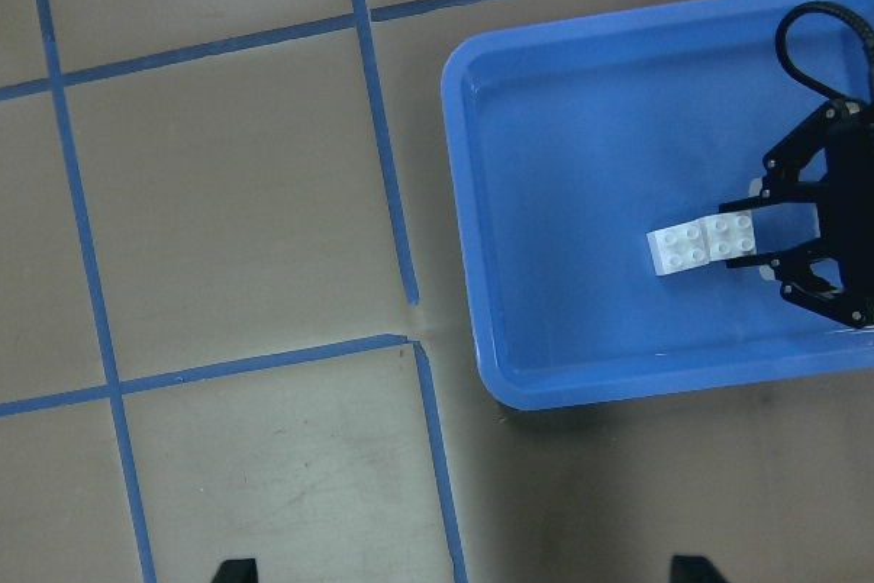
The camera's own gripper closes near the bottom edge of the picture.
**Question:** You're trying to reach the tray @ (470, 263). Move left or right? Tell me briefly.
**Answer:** Right.

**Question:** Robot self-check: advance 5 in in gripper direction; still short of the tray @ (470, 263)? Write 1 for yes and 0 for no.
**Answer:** 1

